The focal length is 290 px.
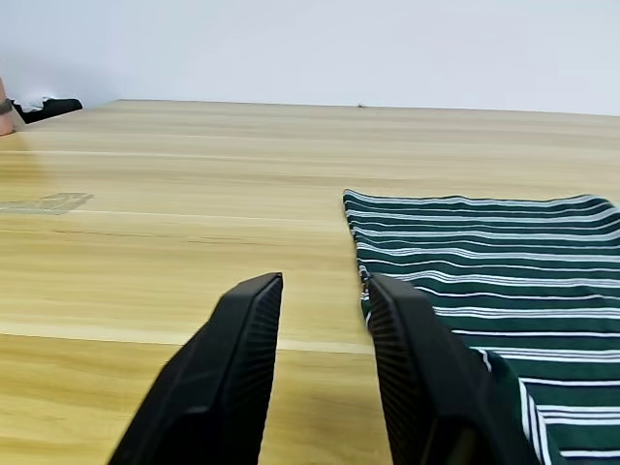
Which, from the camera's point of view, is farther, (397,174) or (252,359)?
(397,174)

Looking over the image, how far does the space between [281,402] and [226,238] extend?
159mm

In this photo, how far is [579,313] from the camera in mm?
192

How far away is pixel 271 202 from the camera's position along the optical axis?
0.320 metres

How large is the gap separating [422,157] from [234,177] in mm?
281

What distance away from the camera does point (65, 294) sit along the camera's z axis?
7.92 inches

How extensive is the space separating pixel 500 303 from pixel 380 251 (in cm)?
9.2

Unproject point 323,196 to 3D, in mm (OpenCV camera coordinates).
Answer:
(9, -64, 336)

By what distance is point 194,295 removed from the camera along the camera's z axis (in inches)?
8.15

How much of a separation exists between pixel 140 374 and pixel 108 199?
0.235 meters

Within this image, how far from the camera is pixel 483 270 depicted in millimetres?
227

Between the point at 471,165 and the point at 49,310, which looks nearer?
the point at 49,310

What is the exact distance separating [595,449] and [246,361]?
0.170 metres

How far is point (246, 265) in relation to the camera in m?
0.235

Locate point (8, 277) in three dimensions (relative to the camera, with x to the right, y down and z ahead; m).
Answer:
(-0.224, 0.018, 0.211)

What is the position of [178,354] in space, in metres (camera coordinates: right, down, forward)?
(-0.028, 0.021, 0.061)

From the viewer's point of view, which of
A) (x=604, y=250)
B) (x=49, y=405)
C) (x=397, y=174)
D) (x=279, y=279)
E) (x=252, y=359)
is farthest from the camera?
(x=397, y=174)

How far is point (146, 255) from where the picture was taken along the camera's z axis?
241 mm

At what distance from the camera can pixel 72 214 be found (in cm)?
28.5

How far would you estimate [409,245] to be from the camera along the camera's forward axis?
255 millimetres

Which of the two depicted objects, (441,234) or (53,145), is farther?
(53,145)

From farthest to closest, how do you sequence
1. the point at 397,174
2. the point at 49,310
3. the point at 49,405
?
the point at 397,174 → the point at 49,310 → the point at 49,405

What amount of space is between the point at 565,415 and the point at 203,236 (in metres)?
0.271
